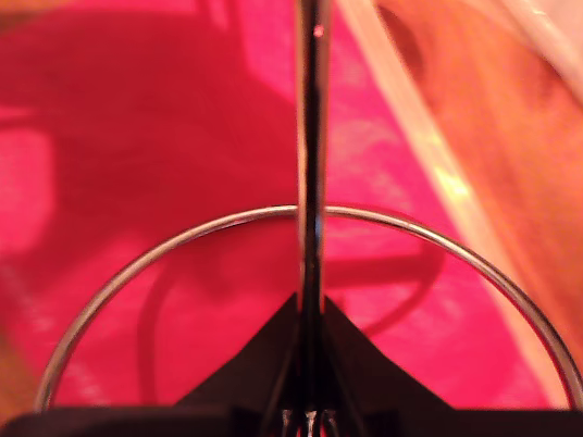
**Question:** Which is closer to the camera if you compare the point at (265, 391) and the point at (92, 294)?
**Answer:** the point at (265, 391)

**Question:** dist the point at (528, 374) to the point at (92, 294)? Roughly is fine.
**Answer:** approx. 18 cm

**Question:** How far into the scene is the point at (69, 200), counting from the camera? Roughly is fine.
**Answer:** approx. 17 cm

